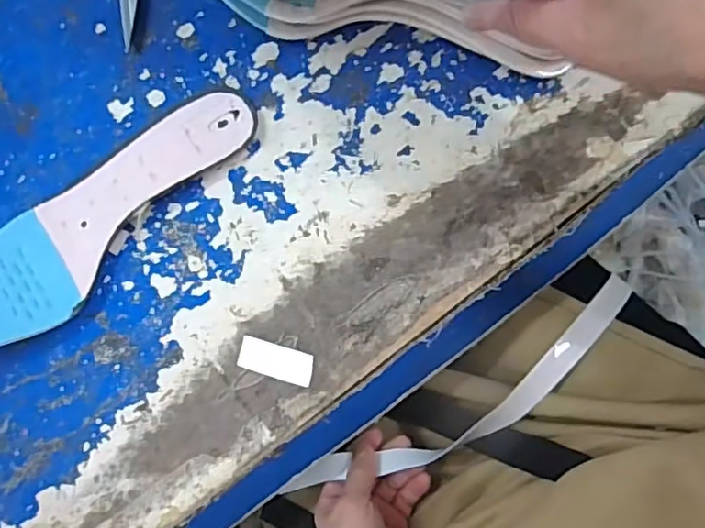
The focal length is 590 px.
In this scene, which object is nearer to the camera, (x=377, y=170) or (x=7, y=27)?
(x=377, y=170)

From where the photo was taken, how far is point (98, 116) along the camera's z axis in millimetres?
393

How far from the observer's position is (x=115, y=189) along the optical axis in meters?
0.373

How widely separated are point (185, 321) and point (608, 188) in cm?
27.1

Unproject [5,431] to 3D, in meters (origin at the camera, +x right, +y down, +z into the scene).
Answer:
(-0.224, 0.108, 0.370)

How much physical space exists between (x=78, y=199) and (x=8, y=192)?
56 millimetres

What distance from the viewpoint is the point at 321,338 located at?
358 mm

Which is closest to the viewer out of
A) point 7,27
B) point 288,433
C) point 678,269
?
point 288,433

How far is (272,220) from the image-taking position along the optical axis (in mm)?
373

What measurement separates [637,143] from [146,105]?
1.025ft

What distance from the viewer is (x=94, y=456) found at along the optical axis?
1.187 ft

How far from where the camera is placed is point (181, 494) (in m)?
0.353

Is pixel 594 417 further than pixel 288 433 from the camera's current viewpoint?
Yes

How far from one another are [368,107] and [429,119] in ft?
0.129

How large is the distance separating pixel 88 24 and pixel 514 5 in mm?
296

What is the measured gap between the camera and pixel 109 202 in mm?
374

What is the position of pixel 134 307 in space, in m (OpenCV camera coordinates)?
(-0.140, 0.028, 0.372)

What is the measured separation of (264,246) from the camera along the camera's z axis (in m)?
0.371

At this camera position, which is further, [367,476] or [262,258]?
[367,476]

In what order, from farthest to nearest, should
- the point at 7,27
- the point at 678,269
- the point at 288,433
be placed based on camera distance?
the point at 678,269 → the point at 7,27 → the point at 288,433

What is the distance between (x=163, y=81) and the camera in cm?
39.3

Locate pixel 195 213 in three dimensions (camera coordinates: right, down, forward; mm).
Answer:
(-101, -33, 377)

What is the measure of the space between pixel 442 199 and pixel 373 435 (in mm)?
210
